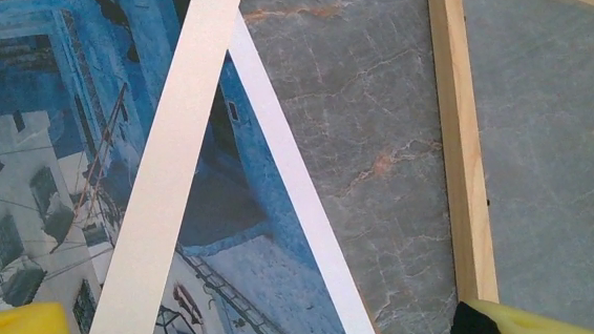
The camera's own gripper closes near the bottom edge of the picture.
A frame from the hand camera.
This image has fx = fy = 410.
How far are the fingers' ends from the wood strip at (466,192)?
Roughly 19.3 cm.

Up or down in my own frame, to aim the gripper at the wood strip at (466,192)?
Down.

